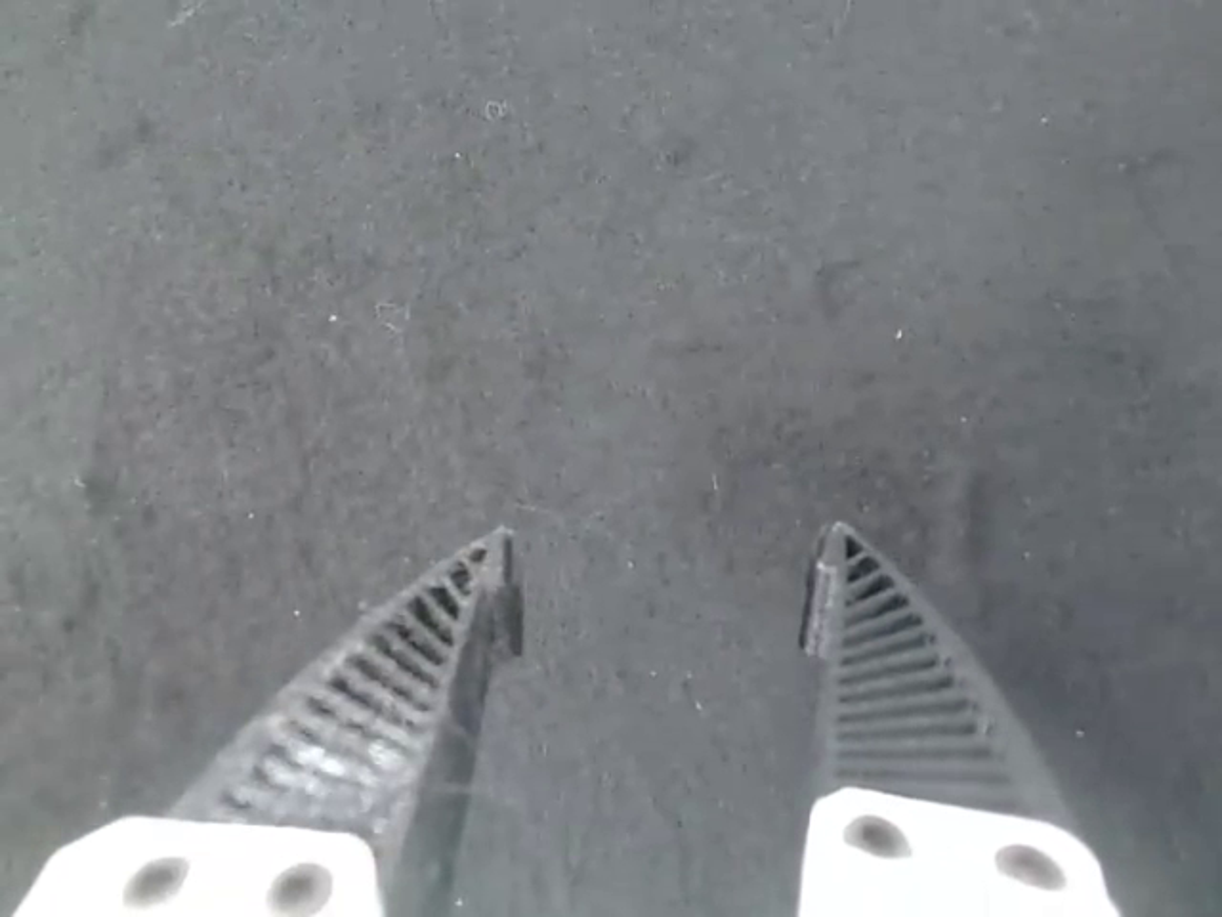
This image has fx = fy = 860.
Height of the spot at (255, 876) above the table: 10.0 centimetres.
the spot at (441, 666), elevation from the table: 7.2 centimetres.
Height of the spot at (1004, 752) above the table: 7.3 centimetres.
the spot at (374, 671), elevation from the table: 7.6 centimetres.
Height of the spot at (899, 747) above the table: 7.4 centimetres.
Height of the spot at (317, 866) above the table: 9.8 centimetres.
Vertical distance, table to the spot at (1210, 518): 0.0 centimetres.
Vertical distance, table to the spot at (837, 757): 7.5 centimetres.
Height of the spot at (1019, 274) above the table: 0.0 centimetres.
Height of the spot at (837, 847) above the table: 8.8 centimetres.
